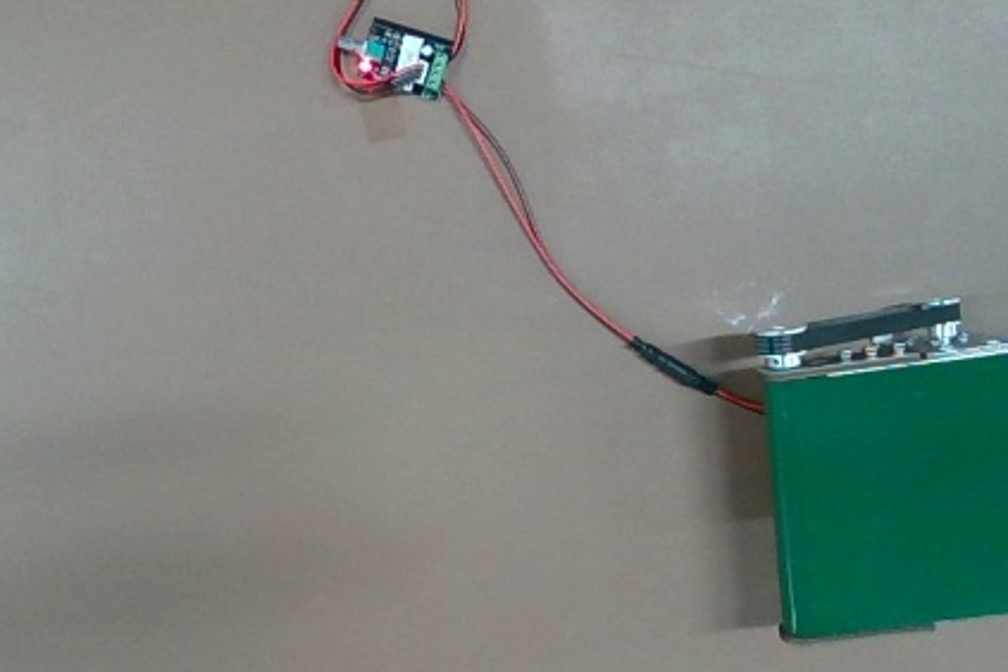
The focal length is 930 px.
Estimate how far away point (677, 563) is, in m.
0.584
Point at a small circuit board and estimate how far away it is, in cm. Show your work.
Position in the image: (399, 48)
Edges: (363, 47), (445, 71)
Size in pixels = √((445 - 363)² + (71 - 47)²) = 85 px
True size ≈ 5.0 cm
Distance = focal length · true size / size in pixels = 930 · 5.0 / 85 = 54.7 cm
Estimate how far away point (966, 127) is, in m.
0.532
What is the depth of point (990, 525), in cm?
50.0
